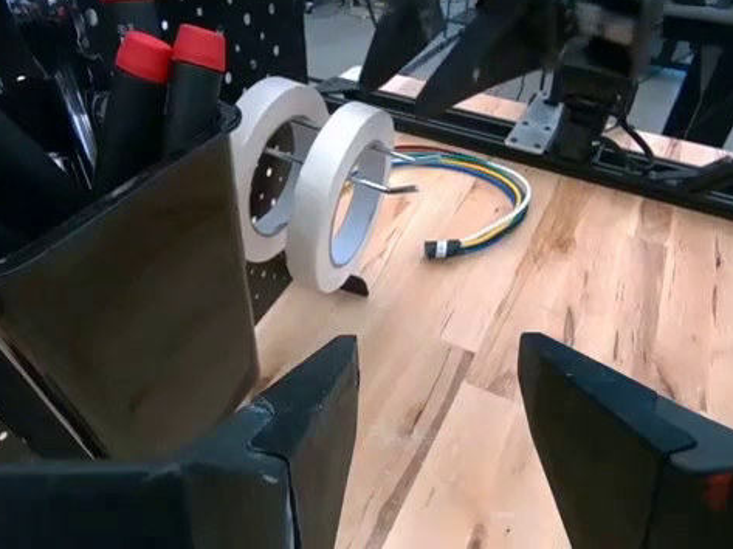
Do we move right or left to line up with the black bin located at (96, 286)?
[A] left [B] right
A
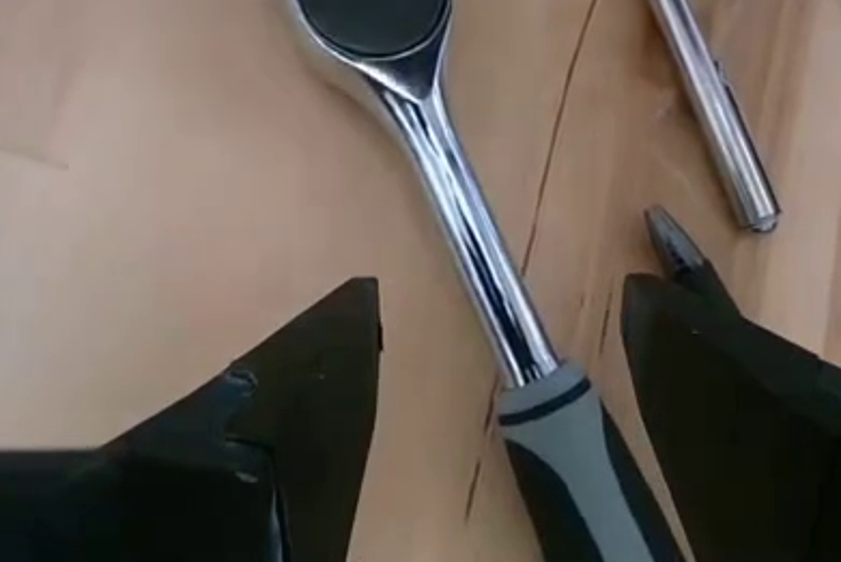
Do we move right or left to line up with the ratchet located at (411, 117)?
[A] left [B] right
A
